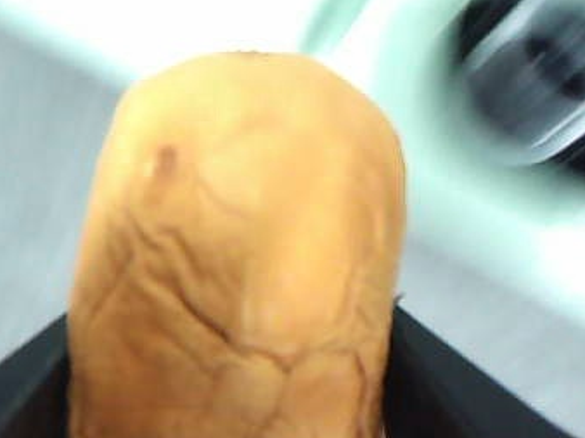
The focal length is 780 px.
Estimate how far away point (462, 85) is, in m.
0.206
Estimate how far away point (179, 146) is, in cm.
9.9
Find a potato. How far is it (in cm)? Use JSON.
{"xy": [234, 291], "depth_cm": 9.6}
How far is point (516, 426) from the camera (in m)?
0.085
